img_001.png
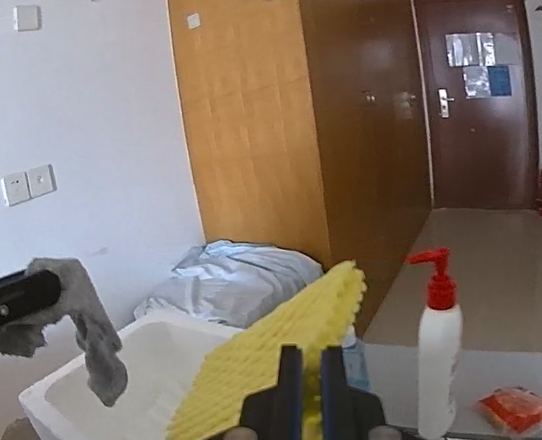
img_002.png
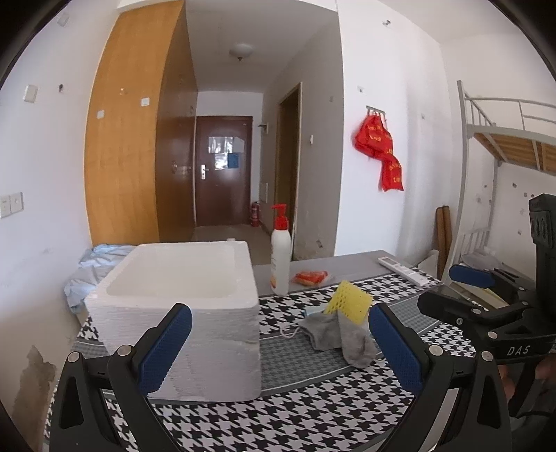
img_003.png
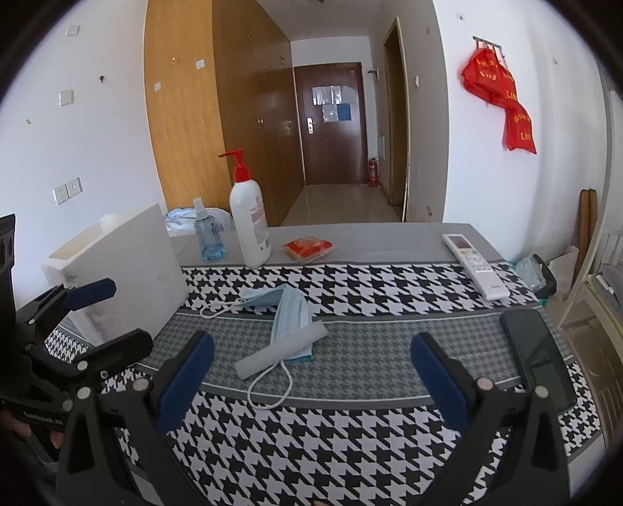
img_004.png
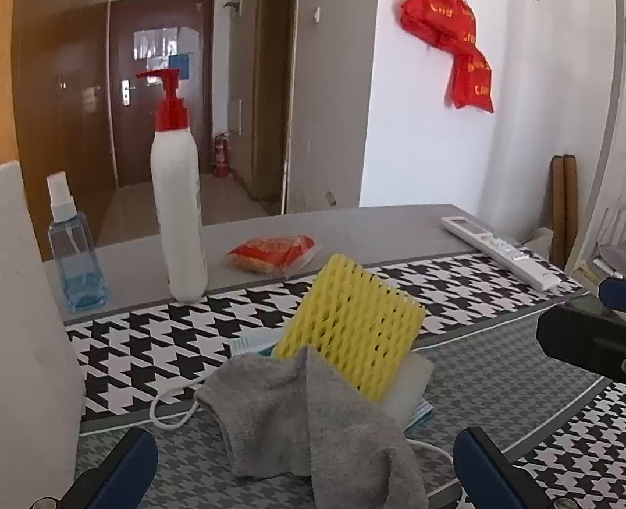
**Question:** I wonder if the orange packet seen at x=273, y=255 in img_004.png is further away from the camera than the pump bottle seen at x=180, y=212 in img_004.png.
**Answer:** Yes

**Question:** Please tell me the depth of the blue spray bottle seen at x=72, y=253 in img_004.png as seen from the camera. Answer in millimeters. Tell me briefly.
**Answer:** Close to 264 mm.

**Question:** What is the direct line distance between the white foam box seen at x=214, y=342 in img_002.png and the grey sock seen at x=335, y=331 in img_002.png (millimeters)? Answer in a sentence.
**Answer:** It comes to 221 mm.

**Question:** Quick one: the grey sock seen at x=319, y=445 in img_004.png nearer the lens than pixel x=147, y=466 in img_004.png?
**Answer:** No

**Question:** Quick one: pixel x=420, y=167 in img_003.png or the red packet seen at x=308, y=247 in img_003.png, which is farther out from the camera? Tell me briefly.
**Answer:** Pixel x=420, y=167 in img_003.png.

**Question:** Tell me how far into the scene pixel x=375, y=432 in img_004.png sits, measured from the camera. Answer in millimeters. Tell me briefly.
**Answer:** Around 150 mm.

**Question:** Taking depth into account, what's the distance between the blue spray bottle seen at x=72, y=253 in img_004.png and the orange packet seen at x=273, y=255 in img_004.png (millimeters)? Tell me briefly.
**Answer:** Roughly 189 mm in a straight line.

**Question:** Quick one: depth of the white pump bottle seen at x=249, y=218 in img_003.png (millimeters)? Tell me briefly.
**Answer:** About 363 mm from the camera.

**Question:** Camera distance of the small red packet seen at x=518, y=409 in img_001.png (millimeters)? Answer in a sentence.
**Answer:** The camera is 333 mm from the small red packet seen at x=518, y=409 in img_001.png.

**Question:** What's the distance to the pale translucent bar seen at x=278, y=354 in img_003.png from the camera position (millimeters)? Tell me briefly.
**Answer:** 237 mm, roughly.

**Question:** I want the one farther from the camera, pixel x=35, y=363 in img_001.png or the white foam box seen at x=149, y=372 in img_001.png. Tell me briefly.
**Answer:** Pixel x=35, y=363 in img_001.png.

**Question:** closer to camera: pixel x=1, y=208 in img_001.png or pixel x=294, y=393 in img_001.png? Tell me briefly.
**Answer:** Pixel x=294, y=393 in img_001.png.

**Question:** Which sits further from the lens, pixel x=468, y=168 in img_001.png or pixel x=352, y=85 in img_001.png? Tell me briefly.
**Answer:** Looks like pixel x=468, y=168 in img_001.png.

